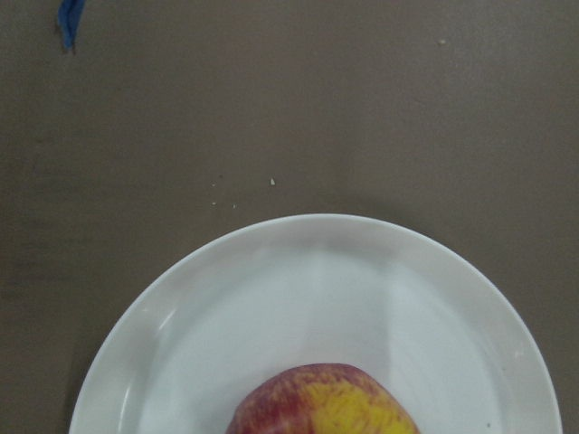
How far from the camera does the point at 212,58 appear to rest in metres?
0.18

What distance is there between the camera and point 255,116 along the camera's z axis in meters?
0.18

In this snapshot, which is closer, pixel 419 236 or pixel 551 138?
pixel 419 236

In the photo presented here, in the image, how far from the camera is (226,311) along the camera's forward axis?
0.562 feet

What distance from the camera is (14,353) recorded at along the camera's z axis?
168 mm

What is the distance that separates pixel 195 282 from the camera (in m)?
0.16

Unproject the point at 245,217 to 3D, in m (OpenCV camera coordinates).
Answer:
(-0.019, -0.001, 0.180)

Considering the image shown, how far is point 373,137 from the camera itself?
187 millimetres

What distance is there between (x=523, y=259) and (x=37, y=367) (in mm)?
211

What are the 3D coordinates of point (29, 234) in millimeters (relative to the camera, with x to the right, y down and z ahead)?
(-106, 6, 171)

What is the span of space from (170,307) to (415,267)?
0.10 meters

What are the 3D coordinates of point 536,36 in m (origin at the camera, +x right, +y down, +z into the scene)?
(0.117, -0.087, 0.198)

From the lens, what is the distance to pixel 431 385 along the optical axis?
0.18m

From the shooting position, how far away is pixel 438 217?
0.19 m

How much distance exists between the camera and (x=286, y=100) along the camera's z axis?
7.27 inches

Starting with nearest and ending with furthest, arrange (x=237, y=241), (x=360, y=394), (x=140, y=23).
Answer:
(x=360, y=394) < (x=237, y=241) < (x=140, y=23)

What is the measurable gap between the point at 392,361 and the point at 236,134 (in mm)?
117

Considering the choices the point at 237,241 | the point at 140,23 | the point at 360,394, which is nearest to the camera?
the point at 360,394

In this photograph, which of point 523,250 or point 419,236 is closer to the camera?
point 419,236

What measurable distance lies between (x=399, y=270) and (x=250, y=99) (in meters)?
0.10

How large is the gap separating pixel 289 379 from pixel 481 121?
0.14 m

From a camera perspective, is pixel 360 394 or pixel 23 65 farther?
pixel 23 65

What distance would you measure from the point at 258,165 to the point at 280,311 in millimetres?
62
